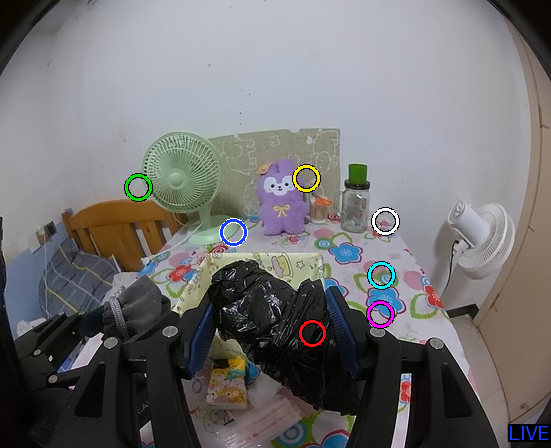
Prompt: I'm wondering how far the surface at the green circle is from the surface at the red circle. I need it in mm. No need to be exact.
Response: 871 mm

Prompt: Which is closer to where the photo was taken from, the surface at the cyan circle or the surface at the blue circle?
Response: The surface at the cyan circle

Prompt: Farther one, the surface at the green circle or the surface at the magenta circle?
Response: The surface at the green circle

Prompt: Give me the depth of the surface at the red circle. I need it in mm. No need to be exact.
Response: 89 mm

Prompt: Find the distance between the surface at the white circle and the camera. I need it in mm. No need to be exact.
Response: 605 mm

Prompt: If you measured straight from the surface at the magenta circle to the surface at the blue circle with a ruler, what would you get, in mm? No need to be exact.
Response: 462 mm

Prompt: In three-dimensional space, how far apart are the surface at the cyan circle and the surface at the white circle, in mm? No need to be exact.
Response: 271 mm

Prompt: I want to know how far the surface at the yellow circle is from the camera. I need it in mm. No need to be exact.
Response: 648 mm

